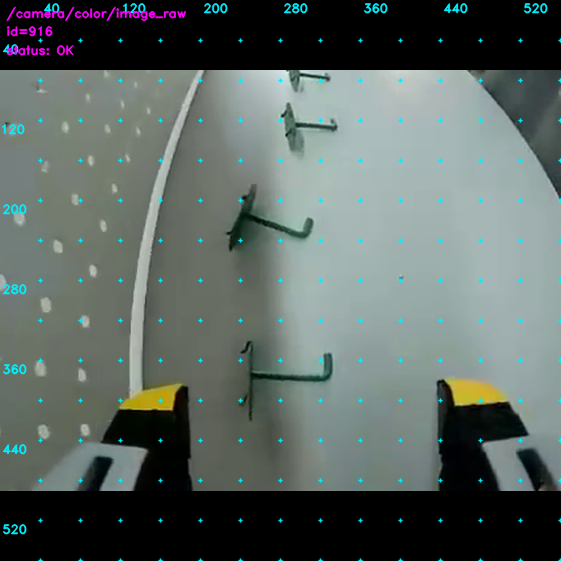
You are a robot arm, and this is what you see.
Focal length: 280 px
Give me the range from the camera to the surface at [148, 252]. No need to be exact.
about 0.17 meters

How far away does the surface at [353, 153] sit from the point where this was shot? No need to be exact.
about 0.18 meters

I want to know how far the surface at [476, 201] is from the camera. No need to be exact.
about 0.16 meters

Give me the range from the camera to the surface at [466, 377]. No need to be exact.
about 0.12 meters

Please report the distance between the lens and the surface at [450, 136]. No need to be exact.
about 0.18 meters

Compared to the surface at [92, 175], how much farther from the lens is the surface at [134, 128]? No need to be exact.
about 0.03 meters

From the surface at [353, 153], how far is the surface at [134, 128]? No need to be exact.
about 0.16 meters

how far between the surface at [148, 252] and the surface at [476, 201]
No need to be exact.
about 0.24 meters

